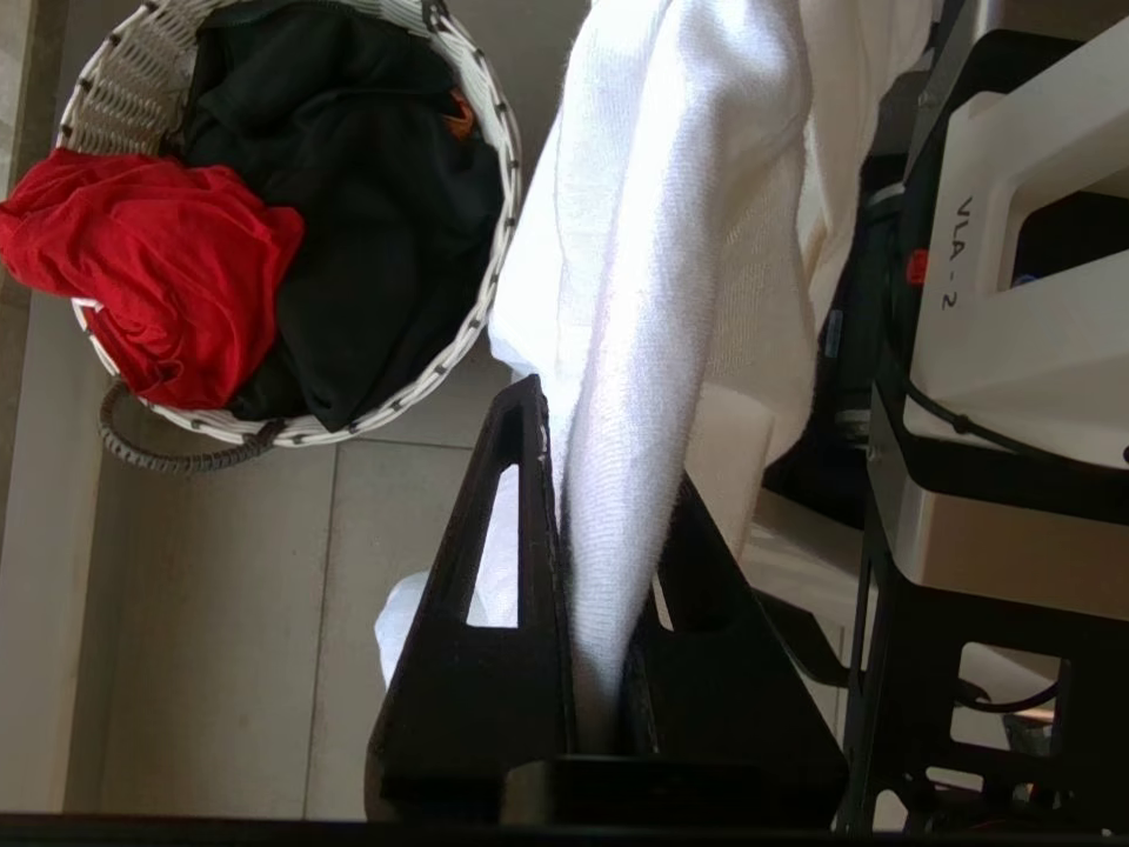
To fit around the red cloth, the fingers should spread 226 mm.
The red cloth is at a depth of 567 mm.
distance from the red cloth to the basket is roughly 195 mm
